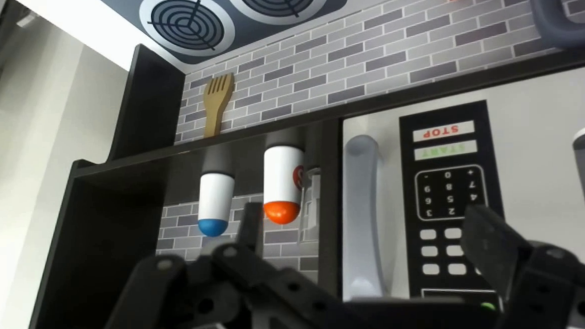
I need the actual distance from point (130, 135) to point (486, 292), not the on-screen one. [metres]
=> In the real scene, point (130, 135) and point (486, 292) are separated by 0.433 metres, point to point.
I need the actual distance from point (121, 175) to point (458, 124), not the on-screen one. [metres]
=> In the real scene, point (121, 175) and point (458, 124) are separated by 0.328 metres, point to point.
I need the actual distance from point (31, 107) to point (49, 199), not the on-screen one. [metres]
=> In the real scene, point (31, 107) and point (49, 199) are separated by 0.268 metres, point to point.
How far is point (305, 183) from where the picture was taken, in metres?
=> The camera is separated from point (305, 183) by 0.353 metres.
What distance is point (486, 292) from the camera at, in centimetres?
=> Point (486, 292) lies at roughly 17.4 centimetres from the camera.
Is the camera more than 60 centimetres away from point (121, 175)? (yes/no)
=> no
